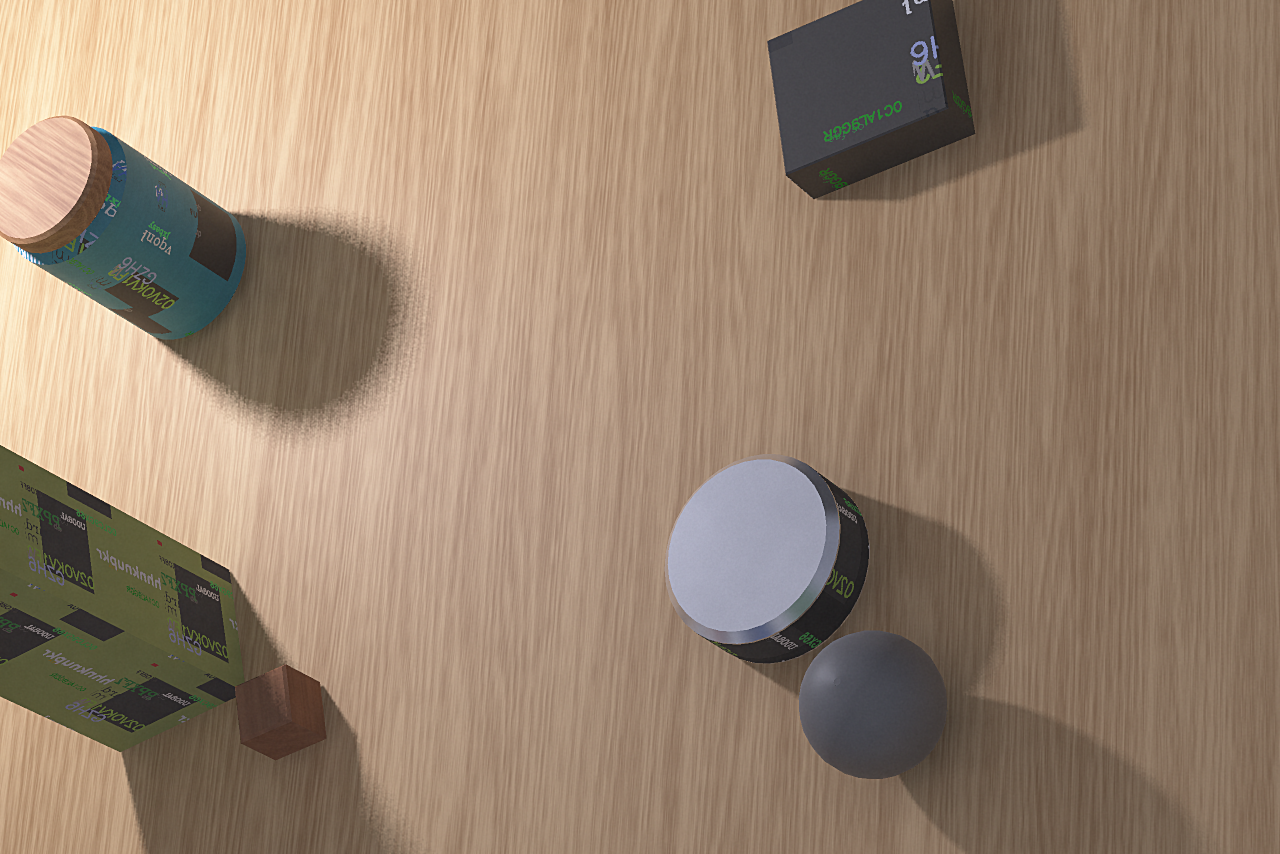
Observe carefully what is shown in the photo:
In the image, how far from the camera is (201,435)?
5.792 ft

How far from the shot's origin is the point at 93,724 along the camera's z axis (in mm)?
1687

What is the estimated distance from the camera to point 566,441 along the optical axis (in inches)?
64.63

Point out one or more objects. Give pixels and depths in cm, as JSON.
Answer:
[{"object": "block", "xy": [280, 712], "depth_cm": 163.4}, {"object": "can", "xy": [767, 559], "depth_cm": 151.4}]

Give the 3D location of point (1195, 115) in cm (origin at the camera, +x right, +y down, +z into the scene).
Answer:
(23.4, -13.1, 152.5)

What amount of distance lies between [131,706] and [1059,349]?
18.53 inches

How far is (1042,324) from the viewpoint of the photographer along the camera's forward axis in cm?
152.7

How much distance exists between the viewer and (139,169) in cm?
172.7

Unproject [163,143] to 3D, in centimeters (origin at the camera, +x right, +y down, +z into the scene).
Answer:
(-24.4, -14.5, 185.6)

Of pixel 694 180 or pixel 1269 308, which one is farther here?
pixel 694 180

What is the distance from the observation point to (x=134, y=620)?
1.63 metres

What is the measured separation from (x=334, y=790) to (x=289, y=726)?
0.04 meters

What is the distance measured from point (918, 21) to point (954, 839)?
367 millimetres

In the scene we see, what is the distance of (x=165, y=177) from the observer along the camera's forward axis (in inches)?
68.82

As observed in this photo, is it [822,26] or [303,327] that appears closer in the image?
[822,26]

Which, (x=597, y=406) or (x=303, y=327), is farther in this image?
(x=303, y=327)

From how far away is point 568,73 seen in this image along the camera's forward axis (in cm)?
172.5

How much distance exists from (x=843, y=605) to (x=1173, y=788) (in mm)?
172
